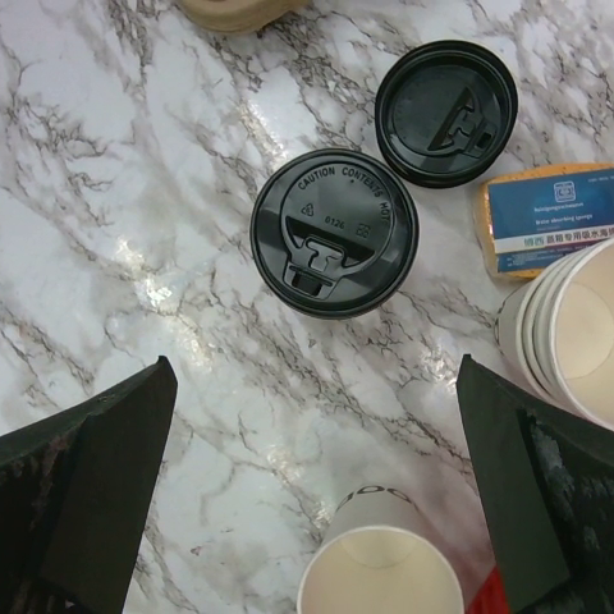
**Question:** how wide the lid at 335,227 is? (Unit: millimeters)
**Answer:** roughly 87 mm

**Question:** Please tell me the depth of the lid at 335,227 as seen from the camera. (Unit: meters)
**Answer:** roughly 0.259 m

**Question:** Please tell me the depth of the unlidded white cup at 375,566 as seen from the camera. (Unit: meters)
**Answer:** roughly 0.373 m

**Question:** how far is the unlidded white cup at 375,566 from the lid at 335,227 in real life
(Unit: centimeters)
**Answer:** roughly 26.2 cm

